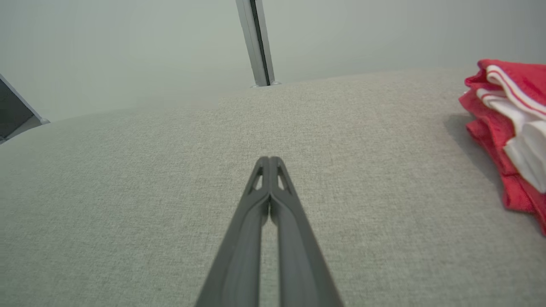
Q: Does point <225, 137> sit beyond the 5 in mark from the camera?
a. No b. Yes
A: b
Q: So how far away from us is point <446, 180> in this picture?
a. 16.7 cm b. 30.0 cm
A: a
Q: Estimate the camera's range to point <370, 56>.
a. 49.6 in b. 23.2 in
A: b
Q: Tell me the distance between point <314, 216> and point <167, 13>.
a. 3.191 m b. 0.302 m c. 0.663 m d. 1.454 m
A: c
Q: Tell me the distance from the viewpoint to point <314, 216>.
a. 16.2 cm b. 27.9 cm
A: a
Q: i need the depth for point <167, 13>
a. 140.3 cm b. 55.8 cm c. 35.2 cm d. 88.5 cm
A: b
